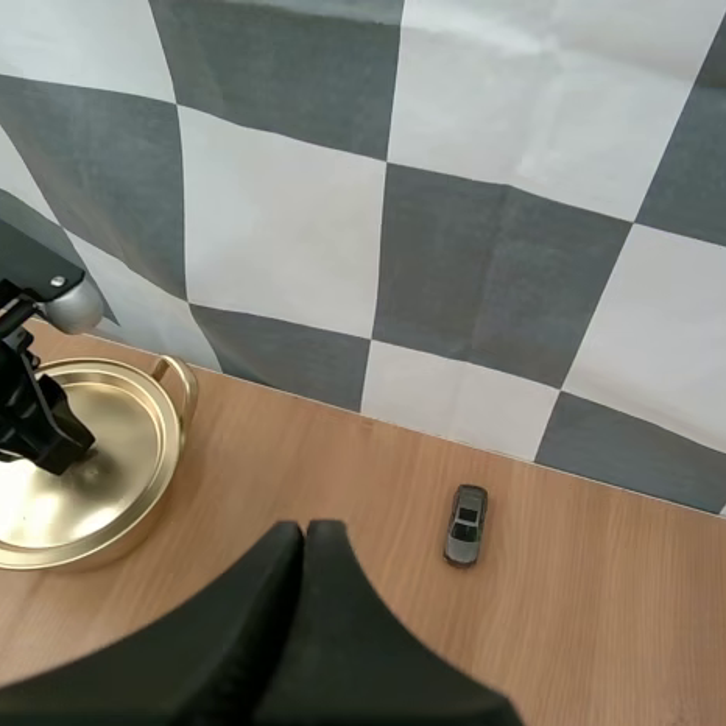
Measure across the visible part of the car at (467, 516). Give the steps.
Actual span: about 6.3 cm
Endpoints: (459, 566), (473, 486)
Apparent span = sqrt((473 - 459)^2 + (566 - 486)^2) = 81 px
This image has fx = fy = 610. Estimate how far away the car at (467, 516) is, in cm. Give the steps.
Distance = focal length * actual span / apparent span = 610 * 6.3 / 81 = 47.4 cm
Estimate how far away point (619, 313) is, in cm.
39.7
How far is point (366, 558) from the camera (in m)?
0.465
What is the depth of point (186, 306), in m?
0.517
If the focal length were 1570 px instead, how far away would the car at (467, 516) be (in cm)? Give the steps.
Distance = focal length * actual span / apparent span = 1570 * 6.3 / 81 = 122.1 cm
